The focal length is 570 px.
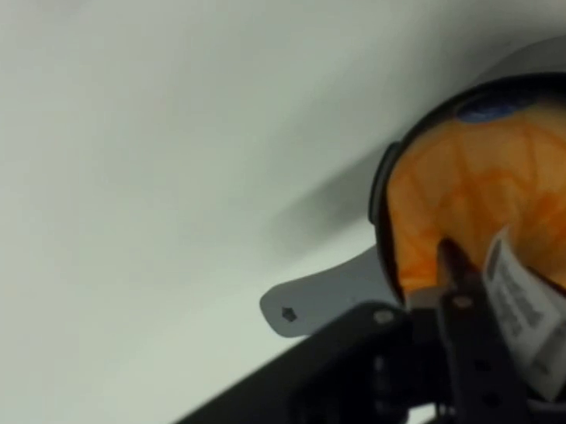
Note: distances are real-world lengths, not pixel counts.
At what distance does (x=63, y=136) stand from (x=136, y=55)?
2.75 inches

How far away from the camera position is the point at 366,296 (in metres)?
0.211

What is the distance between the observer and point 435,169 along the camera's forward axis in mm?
159

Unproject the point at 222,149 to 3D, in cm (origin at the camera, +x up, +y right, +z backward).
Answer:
(3.2, -3.0, -29.8)

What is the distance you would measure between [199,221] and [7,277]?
15.4cm

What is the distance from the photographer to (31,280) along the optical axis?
38.8 cm

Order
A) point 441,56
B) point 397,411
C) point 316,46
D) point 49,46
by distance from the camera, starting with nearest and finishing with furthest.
point 397,411
point 441,56
point 316,46
point 49,46

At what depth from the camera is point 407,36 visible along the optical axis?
24.0 cm

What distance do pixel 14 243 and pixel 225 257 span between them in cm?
14.5

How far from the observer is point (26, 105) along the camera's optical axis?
0.336m

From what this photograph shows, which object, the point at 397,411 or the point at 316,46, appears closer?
the point at 397,411

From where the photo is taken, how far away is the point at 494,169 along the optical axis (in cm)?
14.9

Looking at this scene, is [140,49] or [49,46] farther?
[49,46]

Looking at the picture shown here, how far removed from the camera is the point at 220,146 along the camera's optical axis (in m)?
0.298

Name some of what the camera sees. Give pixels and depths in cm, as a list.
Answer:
- orange plush vegetable [481,158]: 15.1 cm
- white label [536,329]: 10.8 cm

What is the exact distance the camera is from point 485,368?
9.3 cm

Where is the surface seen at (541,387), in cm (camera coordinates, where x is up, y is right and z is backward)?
(-3.4, 4.9, -10.3)
